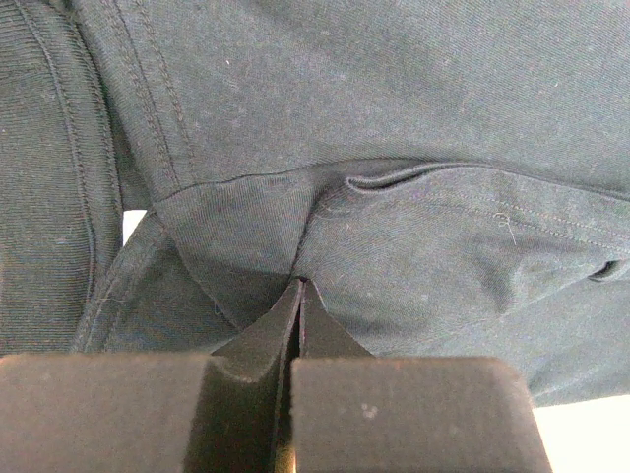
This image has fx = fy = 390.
**Question:** What's the range from the camera to pixel (474, 246)? (in inches)
**Answer:** Around 6.6 inches.

**Question:** Which of pixel (341, 35) and pixel (609, 322) is the camera farther from?
**Answer:** Probably pixel (609, 322).

**Question:** Along the viewing direction, how far away is the black cloth located at (394, 118)? (in inches)
**Answer:** Close to 5.2 inches.

